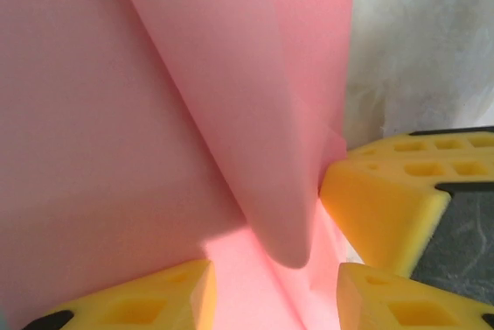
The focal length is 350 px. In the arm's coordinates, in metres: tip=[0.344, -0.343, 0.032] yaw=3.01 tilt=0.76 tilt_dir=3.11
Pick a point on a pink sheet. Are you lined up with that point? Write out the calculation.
Pink sheet: at (135, 177)
Spot straight below the gripper: (245, 253)
Offset right in the image ≈ -0.028 m
Offset up in the image ≈ 0.034 m
Image right, in the arm's axes = (cos(yaw), sin(yaw)) = (cos(3.01), sin(3.01)) = (-0.991, 0.131)
Image up, in the arm's axes = (-sin(yaw), cos(yaw)) = (-0.131, -0.991)
Move = offset right × image right + offset up × image up = -0.028 × (-0.991, 0.131) + 0.034 × (-0.131, -0.991) = (0.023, -0.037) m
Goal = tip + move = (0.344, -0.343) + (0.023, -0.037) = (0.367, -0.380) m
Length of the move = √(0.023² + (-0.037)²) = 0.044 m
Lined up (within 0.02 m)? 0.044 ≥ 0.02, so no
